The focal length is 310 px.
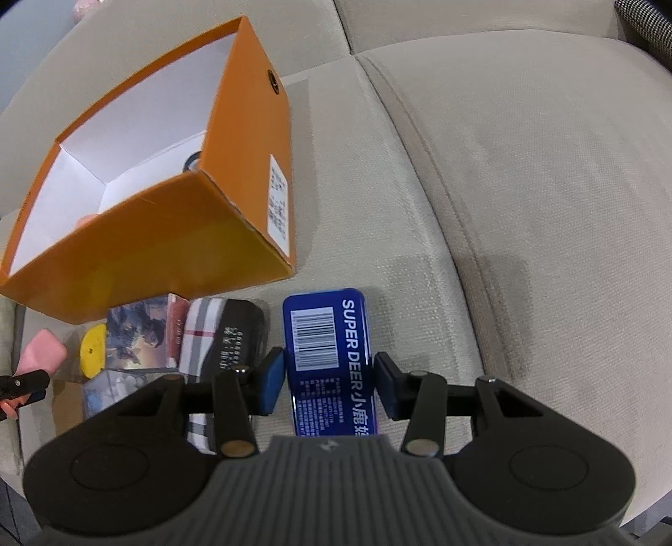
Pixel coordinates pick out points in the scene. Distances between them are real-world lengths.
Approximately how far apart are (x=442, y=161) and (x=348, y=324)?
0.160 metres

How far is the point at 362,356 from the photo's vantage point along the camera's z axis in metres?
0.123

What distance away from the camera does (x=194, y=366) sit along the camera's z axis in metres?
0.178

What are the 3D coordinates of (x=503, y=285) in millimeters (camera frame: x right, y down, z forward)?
(108, 3, 168)

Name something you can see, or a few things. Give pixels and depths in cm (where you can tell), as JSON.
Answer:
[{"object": "beige sofa seat", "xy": [525, 210], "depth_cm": 18.0}, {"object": "plaid-and-black box", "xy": [227, 336], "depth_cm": 18.6}, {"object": "picture-printed box", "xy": [135, 336]}]

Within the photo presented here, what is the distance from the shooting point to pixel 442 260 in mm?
188

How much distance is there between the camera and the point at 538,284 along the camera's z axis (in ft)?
0.527

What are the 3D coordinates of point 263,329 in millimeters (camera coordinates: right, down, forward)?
(-42, 32, 200)

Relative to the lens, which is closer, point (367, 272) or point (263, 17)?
point (367, 272)

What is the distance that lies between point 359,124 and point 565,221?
192 mm

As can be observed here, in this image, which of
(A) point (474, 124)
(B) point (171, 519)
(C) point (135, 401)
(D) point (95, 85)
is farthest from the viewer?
(D) point (95, 85)

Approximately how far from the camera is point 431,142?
0.224 metres

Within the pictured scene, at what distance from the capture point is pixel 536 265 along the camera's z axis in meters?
0.165

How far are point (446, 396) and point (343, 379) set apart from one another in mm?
53

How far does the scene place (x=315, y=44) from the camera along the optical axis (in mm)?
321

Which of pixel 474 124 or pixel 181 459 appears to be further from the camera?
pixel 474 124

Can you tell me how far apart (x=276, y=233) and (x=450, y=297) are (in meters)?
0.113

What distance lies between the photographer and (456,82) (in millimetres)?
246
